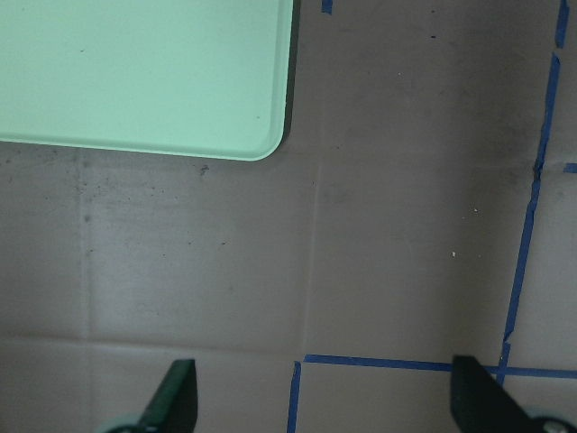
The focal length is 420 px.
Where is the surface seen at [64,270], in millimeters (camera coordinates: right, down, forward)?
(-254, 63, 461)

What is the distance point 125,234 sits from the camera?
45.3cm

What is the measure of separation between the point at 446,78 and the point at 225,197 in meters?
0.259

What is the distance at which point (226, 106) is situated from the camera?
428mm

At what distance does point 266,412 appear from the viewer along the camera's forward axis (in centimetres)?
49.2

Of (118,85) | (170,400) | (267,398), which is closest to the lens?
(170,400)

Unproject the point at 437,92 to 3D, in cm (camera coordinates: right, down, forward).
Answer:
(14.7, -12.4, 42.7)

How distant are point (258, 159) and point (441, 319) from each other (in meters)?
0.273

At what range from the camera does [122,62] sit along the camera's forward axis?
1.374ft

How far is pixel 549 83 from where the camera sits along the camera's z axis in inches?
16.74

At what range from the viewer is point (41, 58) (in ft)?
1.369

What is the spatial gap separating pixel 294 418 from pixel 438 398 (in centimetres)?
17.2

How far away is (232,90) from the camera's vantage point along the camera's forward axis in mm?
425

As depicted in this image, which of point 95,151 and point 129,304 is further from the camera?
point 129,304

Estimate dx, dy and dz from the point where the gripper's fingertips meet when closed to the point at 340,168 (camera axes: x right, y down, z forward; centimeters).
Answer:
(3.8, -10.8, 28.1)

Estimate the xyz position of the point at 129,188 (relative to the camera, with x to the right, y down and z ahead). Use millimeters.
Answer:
(-175, -27, 444)

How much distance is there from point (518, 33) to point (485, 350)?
0.344 meters

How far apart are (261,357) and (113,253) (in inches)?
8.01

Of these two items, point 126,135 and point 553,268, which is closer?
point 126,135

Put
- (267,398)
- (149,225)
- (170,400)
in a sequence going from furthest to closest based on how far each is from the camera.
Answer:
(267,398)
(149,225)
(170,400)

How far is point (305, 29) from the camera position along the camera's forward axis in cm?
41.6

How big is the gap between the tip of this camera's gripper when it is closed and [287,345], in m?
0.330

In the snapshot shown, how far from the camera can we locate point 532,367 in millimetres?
483

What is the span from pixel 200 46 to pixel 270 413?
41.6 centimetres

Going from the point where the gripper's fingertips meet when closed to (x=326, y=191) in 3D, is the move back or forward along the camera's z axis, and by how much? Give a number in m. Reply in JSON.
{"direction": "forward", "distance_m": 0.285}

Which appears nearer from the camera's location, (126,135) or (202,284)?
(126,135)

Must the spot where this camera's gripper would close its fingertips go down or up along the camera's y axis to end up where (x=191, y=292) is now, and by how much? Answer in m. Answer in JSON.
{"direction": "down", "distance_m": 0.028}
